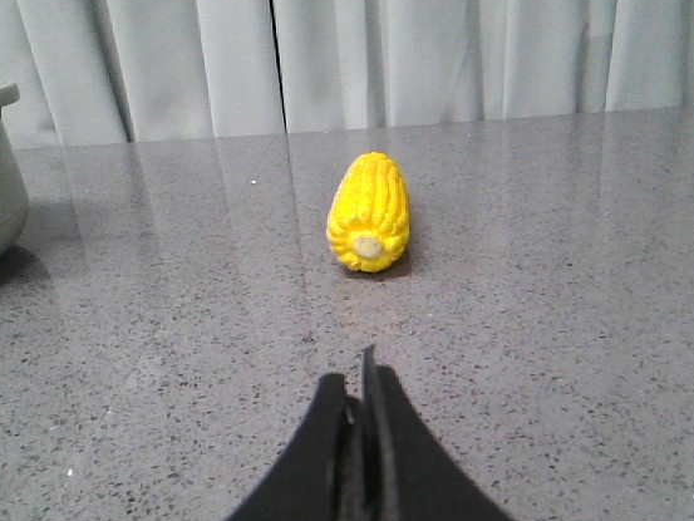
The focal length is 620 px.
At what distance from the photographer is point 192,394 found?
283 millimetres

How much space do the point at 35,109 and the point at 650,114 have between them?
2.385ft

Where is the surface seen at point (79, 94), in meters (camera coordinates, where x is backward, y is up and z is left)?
(-0.745, 0.199, 0.321)

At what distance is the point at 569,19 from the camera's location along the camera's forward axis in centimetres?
70.1

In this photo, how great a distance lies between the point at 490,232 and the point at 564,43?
39.6 cm

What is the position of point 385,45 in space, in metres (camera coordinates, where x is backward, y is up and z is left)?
(-0.724, 0.252, -0.046)

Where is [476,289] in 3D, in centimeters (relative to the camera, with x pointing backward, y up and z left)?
(-35.4, -1.6, -7.4)

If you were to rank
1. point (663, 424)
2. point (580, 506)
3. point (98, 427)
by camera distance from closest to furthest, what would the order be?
point (580, 506), point (663, 424), point (98, 427)

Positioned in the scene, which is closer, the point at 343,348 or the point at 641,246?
the point at 343,348

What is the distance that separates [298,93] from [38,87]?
31.2 cm

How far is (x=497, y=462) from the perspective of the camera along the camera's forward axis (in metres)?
0.230

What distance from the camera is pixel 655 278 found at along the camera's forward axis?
35.0 cm

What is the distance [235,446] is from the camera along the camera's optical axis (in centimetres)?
25.0

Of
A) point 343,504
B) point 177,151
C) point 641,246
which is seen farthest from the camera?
point 177,151

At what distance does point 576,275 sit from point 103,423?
26.2 centimetres

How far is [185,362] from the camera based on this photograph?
30.9 cm

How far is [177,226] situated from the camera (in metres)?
0.488

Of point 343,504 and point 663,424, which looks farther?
point 663,424

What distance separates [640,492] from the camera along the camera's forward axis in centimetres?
21.2

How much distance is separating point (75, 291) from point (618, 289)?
32.4 centimetres

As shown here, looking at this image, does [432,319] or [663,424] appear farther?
[432,319]

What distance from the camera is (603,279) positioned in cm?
35.5

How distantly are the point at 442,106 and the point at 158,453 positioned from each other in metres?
0.598
